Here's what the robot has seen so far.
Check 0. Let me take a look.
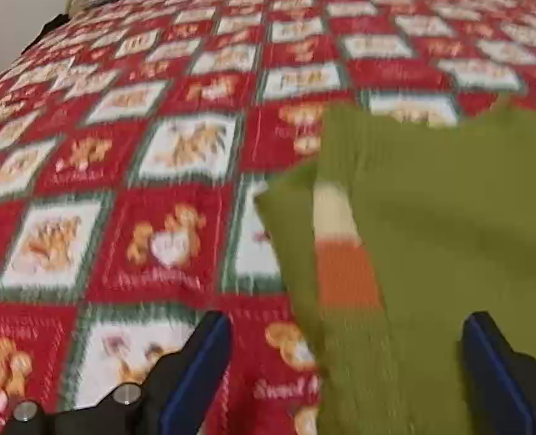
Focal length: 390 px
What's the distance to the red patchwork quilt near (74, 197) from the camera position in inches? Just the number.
10.7
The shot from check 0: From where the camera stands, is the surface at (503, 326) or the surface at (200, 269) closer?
surface at (503, 326)
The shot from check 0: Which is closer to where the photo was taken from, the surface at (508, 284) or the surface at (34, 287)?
surface at (508, 284)
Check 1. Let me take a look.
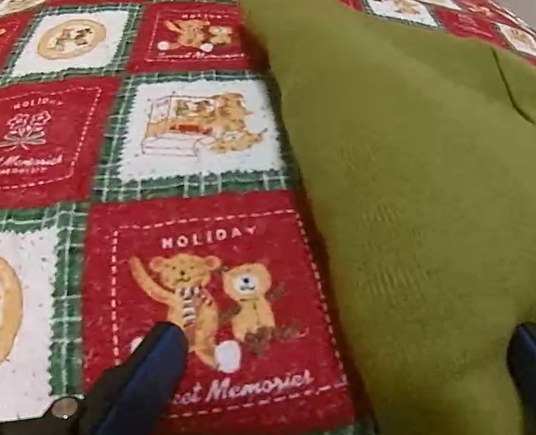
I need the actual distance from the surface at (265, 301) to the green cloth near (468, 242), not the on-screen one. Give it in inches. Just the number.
2.8
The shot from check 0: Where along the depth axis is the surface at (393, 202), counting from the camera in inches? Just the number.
7.6
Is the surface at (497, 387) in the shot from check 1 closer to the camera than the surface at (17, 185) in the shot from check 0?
Yes.
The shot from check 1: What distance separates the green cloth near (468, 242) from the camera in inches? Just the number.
4.3
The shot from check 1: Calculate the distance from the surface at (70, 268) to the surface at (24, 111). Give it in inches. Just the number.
4.2
